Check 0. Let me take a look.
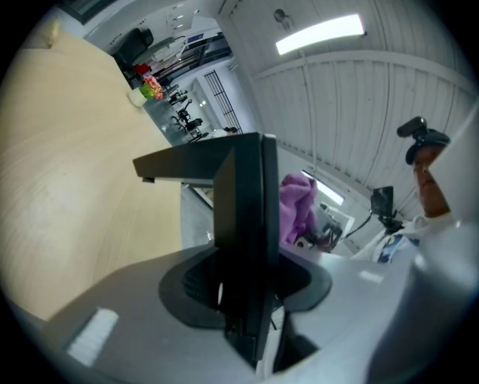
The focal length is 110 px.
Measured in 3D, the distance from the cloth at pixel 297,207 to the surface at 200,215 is 2.62 m.
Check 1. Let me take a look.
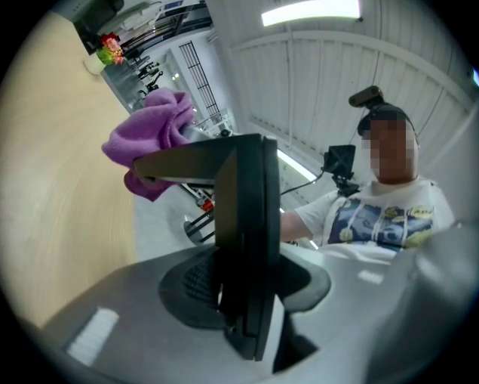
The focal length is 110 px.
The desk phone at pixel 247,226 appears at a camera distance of 0.07 m.
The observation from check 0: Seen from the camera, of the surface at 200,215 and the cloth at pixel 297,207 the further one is the surface at 200,215.
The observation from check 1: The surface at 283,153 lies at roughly 2.26 m from the camera.
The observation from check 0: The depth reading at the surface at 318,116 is 1.48 m.
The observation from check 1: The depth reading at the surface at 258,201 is 0.07 m.
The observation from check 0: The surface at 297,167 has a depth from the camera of 3.01 m.
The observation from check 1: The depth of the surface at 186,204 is 2.64 m.
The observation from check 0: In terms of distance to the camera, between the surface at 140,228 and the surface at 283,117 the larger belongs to the surface at 283,117.
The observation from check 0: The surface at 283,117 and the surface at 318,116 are 0.95 m apart.
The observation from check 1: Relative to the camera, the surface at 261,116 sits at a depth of 2.60 m.
